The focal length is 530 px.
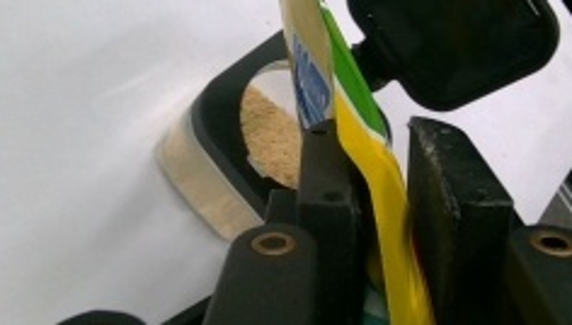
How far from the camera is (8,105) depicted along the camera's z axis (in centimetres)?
25.1

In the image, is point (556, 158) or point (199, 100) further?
point (556, 158)

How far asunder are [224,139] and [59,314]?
115mm

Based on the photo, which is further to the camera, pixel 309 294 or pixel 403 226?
pixel 403 226

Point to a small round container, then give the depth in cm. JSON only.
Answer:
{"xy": [231, 144], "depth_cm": 20.5}

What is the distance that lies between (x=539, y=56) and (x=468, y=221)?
0.457 feet

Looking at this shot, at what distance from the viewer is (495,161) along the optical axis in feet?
1.24

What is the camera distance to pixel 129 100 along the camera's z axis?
0.899 ft

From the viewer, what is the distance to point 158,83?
11.11 inches

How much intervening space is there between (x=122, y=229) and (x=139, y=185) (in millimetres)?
23

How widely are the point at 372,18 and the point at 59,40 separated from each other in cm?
15.3

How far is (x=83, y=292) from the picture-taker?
249 millimetres

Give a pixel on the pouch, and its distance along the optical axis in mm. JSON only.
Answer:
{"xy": [384, 202], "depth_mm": 91}

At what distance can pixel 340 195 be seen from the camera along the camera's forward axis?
8.4cm

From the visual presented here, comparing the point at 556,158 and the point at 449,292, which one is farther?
the point at 556,158

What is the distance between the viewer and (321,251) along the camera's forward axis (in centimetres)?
8.4

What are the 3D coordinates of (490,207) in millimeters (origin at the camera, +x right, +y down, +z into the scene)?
(31, 7, 77)

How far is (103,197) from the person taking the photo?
260mm

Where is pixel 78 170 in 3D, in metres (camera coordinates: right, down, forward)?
(-0.098, 0.004, 0.258)
